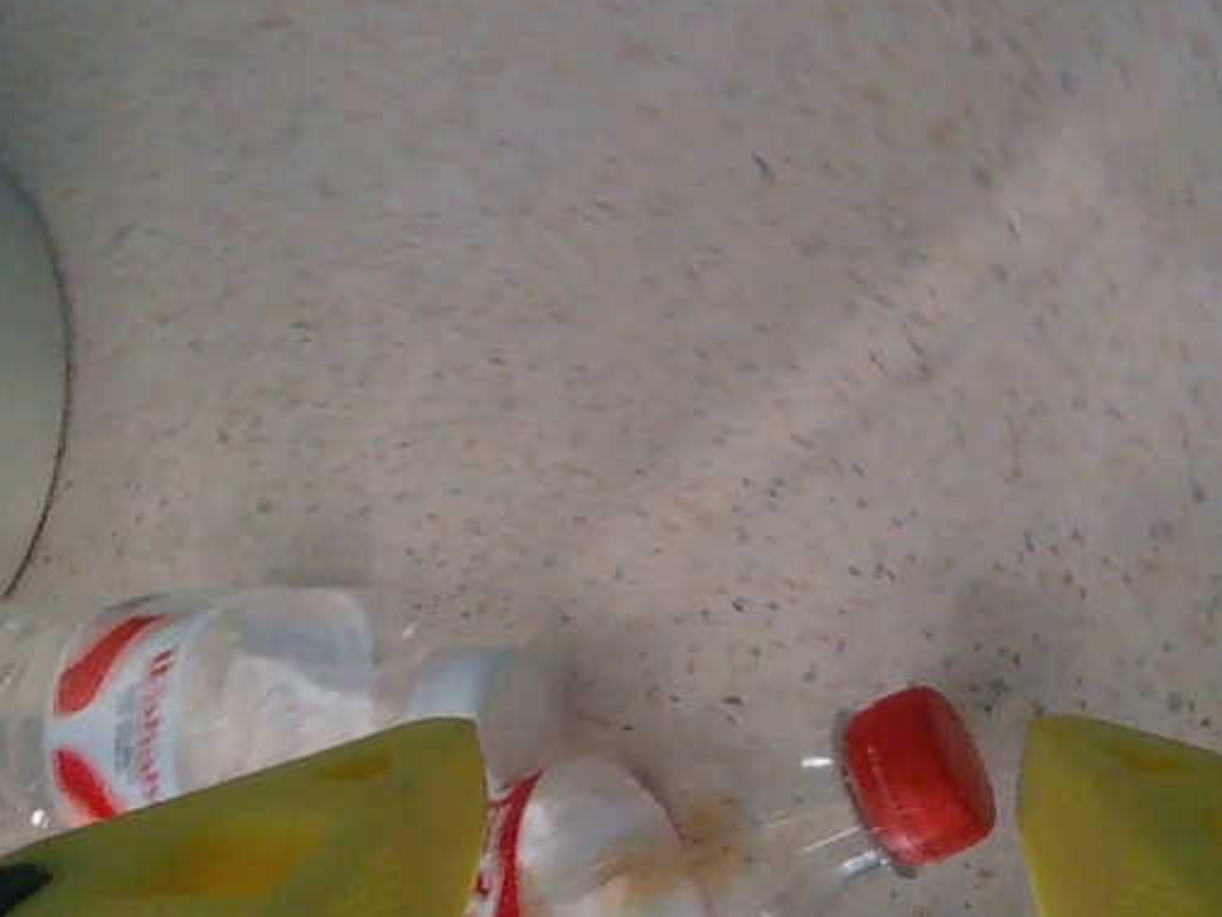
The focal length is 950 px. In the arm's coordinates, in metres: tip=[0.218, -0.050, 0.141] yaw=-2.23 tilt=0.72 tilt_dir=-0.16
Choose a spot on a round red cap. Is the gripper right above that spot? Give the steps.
Round red cap: at (917, 775)
Going straight down, the gripper lands at: (972, 649)
Error right in the image: about -0.003 m
Error up in the image: about -0.017 m
Image right, in the arm's axes = (cos(yaw), sin(yaw)) = (cos(-2.23), sin(-2.23)) = (-0.612, -0.790)
Image up, in the arm's axes = (-sin(yaw), cos(yaw)) = (0.790, -0.612)
Move = error right * image right + error up * image up = -0.003 * (-0.612, -0.790) + (-0.017) * (0.790, -0.612) = (-0.012, 0.013) m
Goal = tip + move = (0.218, -0.050) + (-0.012, 0.013) = (0.206, -0.037) m
Distance to move = sqrt((-0.012)^2 + 0.013^2) = 0.018 m
Lined up (within 0.02 m)? 0.018 < 0.02, so yes
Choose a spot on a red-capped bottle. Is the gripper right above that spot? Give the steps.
Red-capped bottle: at (621, 874)
Going straight down, the gripper lands at: (972, 649)
Error right in the image: about -0.071 m
Error up in the image: about -0.047 m
Image right, in the arm's axes = (cos(yaw), sin(yaw)) = (cos(-2.23), sin(-2.23)) = (-0.612, -0.790)
Image up, in the arm's axes = (-sin(yaw), cos(yaw)) = (0.790, -0.612)
Move = error right * image right + error up * image up = -0.071 * (-0.612, -0.790) + (-0.047) * (0.790, -0.612) = (0.006, 0.085) m
Goal = tip + move = (0.218, -0.050) + (0.006, 0.085) = (0.224, 0.035) m
Distance to move = sqrt(0.006^2 + 0.085^2) = 0.085 m
Lined up (within 0.02 m)? 0.085 >= 0.02, so no
